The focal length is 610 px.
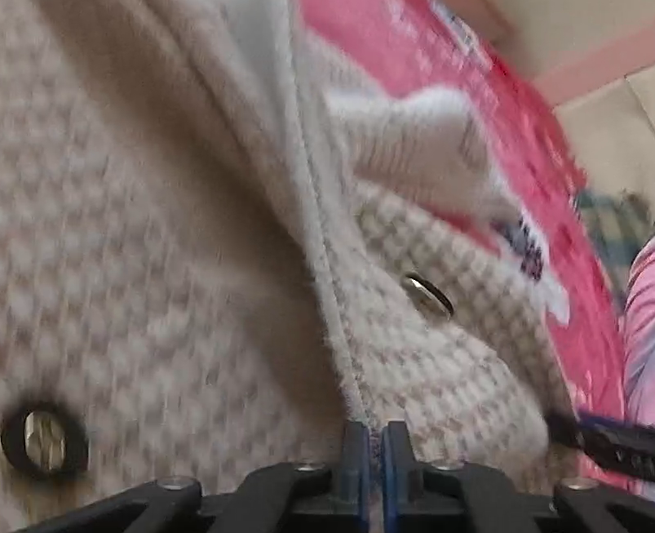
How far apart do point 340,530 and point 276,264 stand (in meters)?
0.17

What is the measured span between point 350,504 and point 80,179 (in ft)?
0.49

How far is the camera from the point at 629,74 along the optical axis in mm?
1236

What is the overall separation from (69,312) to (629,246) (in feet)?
3.56

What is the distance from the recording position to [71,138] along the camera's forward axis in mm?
200

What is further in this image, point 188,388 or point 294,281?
point 294,281

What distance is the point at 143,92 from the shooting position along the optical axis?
0.787ft

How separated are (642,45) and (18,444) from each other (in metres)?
1.48

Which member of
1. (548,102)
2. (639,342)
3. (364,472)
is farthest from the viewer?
(548,102)

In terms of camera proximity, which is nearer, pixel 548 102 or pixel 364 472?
pixel 364 472

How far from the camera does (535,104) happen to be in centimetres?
120.4

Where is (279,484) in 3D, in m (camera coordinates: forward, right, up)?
(0.095, -0.008, -0.036)

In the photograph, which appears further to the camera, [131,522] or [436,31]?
[436,31]

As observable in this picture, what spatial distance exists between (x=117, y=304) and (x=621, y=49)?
1410 mm

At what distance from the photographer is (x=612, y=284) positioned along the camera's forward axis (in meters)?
0.99

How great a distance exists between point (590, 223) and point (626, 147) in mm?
299

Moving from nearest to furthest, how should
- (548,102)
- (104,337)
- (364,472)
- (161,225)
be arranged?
(364,472) < (104,337) < (161,225) < (548,102)

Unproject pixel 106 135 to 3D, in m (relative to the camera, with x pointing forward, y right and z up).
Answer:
(0.216, -0.084, 0.050)

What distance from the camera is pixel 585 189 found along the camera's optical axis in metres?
1.12

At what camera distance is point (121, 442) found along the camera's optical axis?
0.16 metres

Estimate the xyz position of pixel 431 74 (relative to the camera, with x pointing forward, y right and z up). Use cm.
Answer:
(69.0, 12.0, 22.8)

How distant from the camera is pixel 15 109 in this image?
18.5 centimetres

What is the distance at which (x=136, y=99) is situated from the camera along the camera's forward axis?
23.7cm
